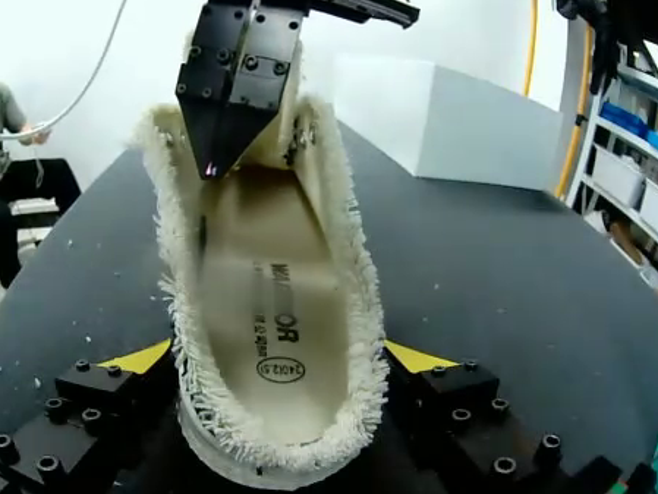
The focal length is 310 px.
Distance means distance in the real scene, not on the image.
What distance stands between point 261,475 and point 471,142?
41.1cm

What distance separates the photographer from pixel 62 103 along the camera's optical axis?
1.004 metres

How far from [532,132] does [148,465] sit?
546 mm

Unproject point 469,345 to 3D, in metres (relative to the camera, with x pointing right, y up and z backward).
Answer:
(0.081, -0.054, -0.156)

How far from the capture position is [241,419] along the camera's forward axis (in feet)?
0.252

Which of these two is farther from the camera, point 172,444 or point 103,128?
point 103,128

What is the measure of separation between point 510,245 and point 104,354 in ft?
1.053

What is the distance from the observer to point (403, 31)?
127.8 cm

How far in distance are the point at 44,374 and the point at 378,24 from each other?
1682 millimetres

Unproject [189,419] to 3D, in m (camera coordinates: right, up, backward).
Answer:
(-0.040, -0.053, -0.076)

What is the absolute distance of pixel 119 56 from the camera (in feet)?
3.283

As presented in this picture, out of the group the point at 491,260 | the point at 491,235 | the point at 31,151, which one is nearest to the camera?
the point at 491,260

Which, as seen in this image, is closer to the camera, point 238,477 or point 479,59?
point 238,477

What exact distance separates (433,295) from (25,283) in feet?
0.885

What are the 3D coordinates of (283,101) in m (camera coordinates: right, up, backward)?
(-0.019, 0.067, -0.131)

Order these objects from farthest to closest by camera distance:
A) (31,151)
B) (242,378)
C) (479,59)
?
(479,59) → (31,151) → (242,378)

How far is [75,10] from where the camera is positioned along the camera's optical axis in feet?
2.491

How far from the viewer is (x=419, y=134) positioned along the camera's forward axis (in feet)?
1.139

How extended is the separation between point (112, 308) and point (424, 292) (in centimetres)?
18.5

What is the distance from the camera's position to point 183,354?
0.280ft

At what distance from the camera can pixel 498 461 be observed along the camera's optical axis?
0.156 ft

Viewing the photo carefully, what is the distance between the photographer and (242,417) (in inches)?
3.08

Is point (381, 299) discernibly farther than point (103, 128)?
No
